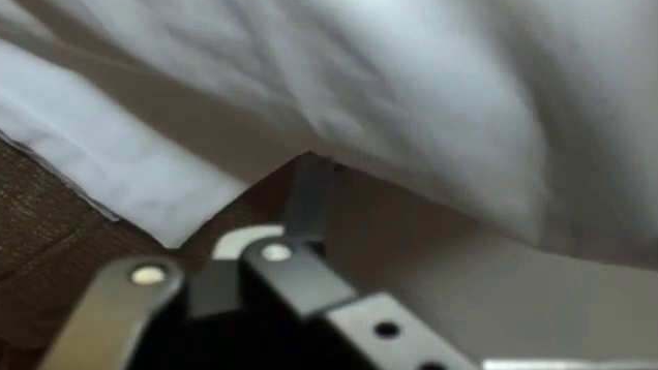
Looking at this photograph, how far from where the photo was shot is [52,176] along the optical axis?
0.304m

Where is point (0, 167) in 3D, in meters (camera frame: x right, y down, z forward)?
(-0.127, -0.007, 0.299)

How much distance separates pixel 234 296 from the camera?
11.8 centimetres

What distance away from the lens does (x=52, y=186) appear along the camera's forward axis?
12.07 inches

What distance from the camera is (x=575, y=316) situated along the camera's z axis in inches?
15.27

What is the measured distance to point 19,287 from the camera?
34.2cm

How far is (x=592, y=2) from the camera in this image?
0.478ft

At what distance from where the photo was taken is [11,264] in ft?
1.088

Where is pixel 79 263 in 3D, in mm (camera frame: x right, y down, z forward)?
(-107, 33, 335)

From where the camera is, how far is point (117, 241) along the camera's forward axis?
0.329 metres

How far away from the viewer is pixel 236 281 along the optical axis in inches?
4.70
